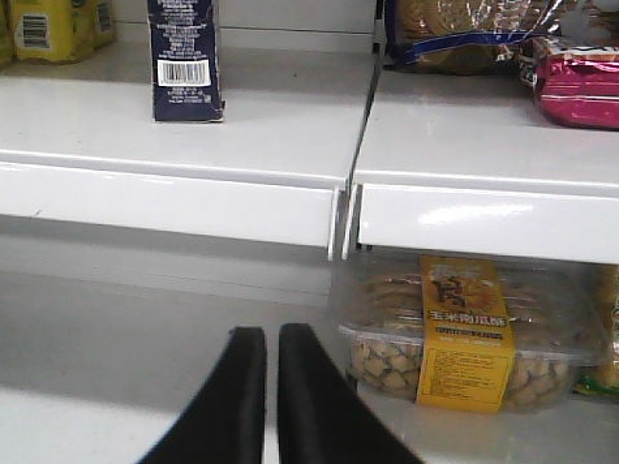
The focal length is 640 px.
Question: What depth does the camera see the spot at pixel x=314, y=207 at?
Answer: 12.4 inches.

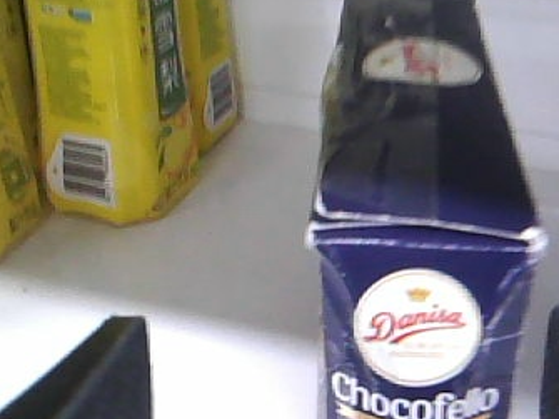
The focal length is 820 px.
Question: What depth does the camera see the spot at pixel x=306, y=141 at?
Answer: 17.5 inches.

